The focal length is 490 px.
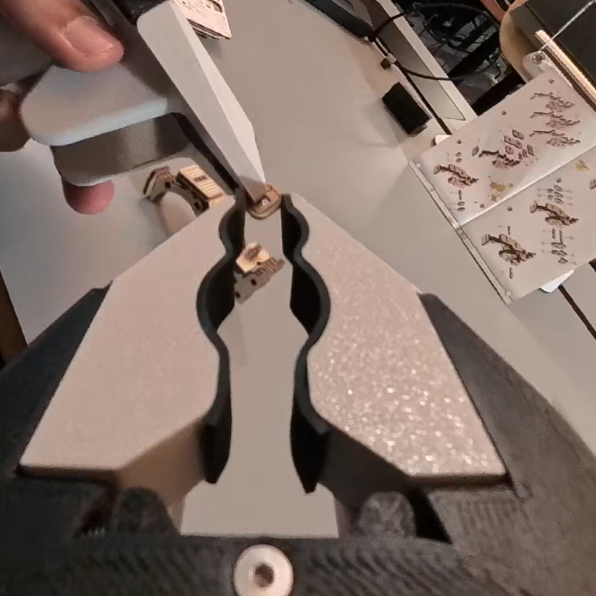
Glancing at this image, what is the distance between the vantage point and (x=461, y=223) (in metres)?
0.50

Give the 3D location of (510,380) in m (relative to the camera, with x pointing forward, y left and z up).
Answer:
(0.081, -0.033, -0.012)

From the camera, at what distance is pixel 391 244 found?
414 mm

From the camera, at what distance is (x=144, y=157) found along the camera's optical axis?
16.4 cm

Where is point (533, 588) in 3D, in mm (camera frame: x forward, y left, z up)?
(58, -25, -30)

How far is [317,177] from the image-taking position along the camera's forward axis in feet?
1.28

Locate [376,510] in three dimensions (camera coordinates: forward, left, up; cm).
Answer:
(6.3, -0.9, -2.5)

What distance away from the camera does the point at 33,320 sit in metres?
0.20

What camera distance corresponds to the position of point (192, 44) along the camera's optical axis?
13.6 centimetres

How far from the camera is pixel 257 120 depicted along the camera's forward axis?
37.5cm

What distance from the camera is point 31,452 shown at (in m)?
0.07

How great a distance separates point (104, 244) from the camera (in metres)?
0.24
